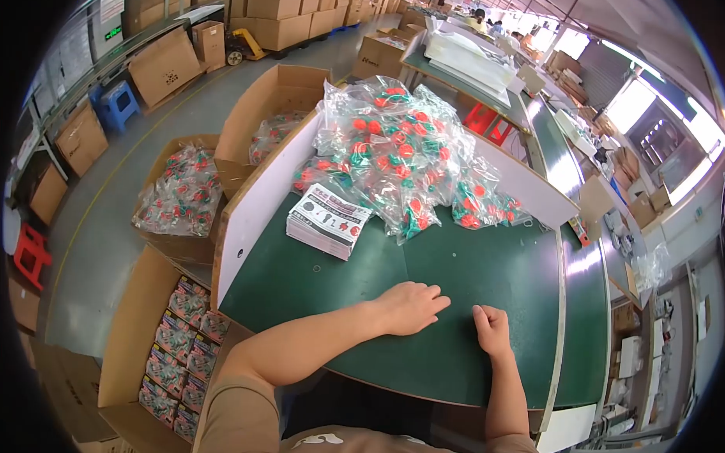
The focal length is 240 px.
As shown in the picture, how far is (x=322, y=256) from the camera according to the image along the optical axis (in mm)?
441

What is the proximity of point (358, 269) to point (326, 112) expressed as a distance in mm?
317

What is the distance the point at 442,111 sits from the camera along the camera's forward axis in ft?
1.725

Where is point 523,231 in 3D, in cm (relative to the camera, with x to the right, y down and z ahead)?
(48.2, 1.3, 60.5)

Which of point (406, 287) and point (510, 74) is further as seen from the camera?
point (510, 74)

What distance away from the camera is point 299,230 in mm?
425

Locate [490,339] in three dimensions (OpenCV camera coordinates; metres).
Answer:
(0.231, 0.206, 0.357)

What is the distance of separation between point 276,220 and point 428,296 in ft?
1.047

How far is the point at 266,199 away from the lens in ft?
1.300

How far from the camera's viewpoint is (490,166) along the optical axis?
556mm

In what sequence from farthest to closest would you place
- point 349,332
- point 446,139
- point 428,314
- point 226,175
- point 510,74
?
point 510,74, point 226,175, point 446,139, point 428,314, point 349,332

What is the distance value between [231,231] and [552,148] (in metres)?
1.900

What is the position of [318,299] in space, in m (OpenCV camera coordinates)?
(-0.082, 0.134, 0.425)

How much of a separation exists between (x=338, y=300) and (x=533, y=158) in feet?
3.646

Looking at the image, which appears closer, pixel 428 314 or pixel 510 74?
pixel 428 314

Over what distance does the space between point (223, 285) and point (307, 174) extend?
267 millimetres

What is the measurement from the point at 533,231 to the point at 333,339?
0.668m

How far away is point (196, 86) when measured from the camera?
2.276m

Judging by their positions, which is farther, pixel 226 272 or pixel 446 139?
pixel 446 139

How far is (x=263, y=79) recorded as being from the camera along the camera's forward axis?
3.102ft

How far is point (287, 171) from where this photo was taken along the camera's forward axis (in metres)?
0.430

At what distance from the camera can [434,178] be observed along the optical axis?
476 mm

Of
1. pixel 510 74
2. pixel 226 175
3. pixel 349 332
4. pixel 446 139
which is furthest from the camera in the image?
pixel 510 74
